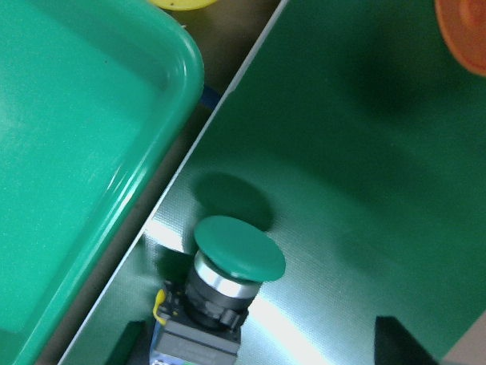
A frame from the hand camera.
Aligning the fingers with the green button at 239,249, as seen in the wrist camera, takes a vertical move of 38 mm up.
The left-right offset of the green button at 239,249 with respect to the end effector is 8 mm to the left.
